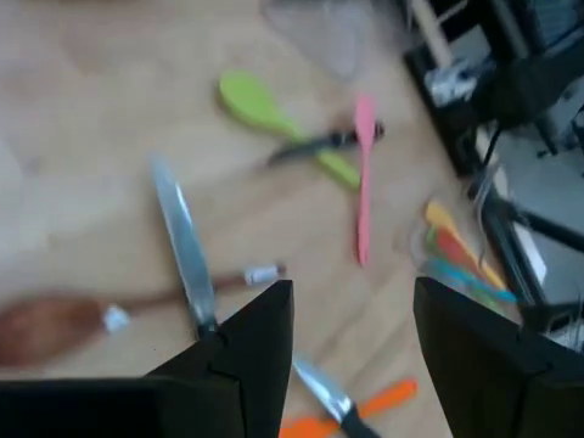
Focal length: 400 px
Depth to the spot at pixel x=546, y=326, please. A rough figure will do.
about 58 cm
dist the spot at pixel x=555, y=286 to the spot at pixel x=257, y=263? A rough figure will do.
about 55 cm
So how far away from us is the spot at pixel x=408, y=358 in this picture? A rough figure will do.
about 44 cm
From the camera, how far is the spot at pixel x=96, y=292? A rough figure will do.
about 27 cm
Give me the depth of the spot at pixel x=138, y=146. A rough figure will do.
about 31 cm
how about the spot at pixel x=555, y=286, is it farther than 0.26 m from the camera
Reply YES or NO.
YES
